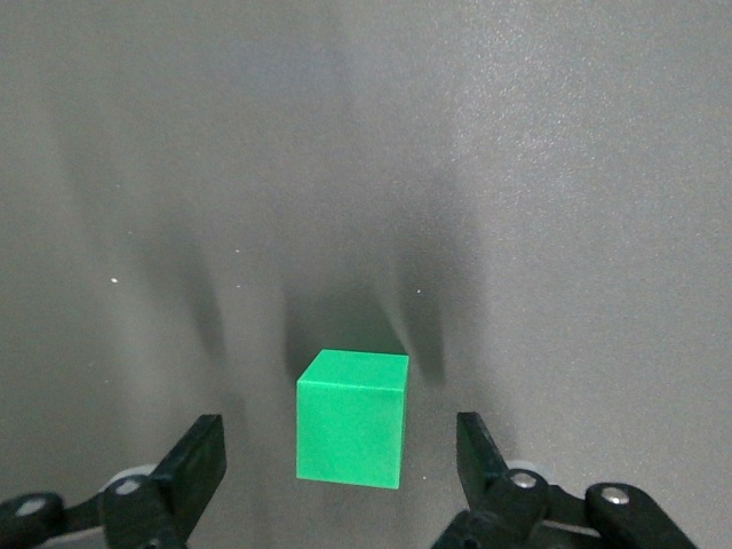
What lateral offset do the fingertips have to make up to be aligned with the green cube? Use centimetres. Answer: right 0.5 cm
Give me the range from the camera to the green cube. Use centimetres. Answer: approx. 13.9 cm
